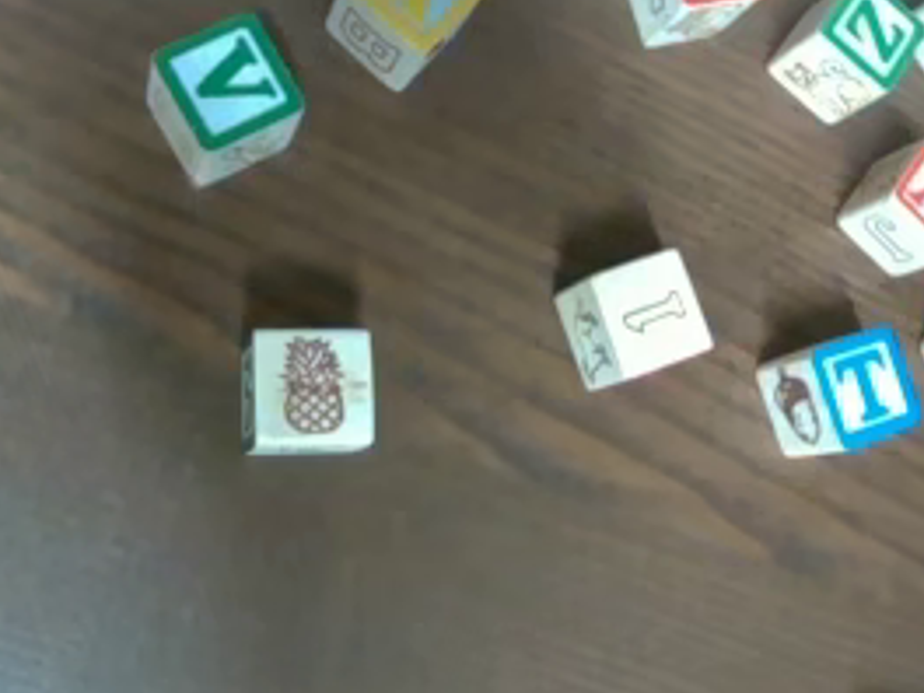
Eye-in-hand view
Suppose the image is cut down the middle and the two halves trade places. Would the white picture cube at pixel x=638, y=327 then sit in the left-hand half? Yes.
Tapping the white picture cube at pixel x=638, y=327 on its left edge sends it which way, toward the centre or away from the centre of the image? Away from the centre.
